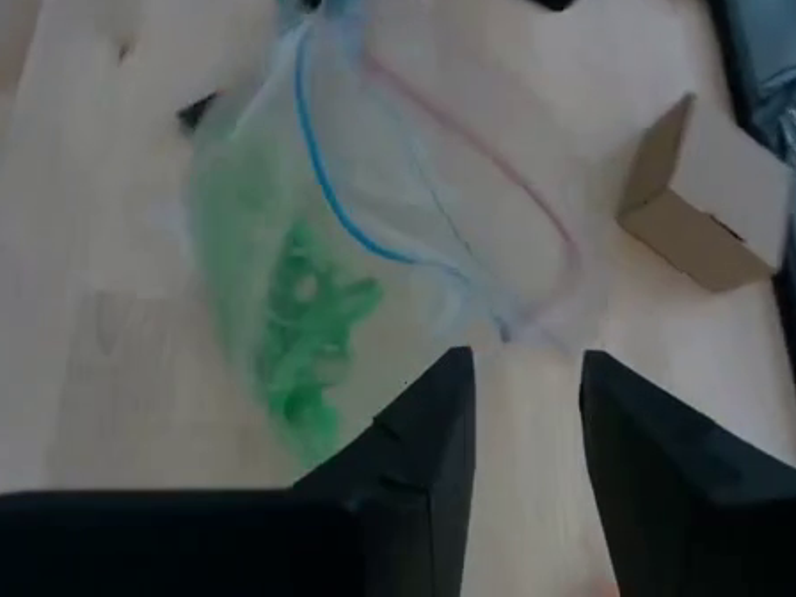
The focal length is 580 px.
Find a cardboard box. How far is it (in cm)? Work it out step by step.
Pixel: (702, 212)
Endpoints: (641, 146), (782, 250)
Apparent span = sqrt((782 - 641)**2 + (250 - 146)**2) = 175 px
Actual span ~ 12.5 cm
Distance from the camera = focal length * actual span / apparent span = 580 * 12.5 / 175 = 41.4 cm
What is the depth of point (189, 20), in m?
0.321
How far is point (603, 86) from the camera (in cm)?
46.2
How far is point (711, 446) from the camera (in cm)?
6.7
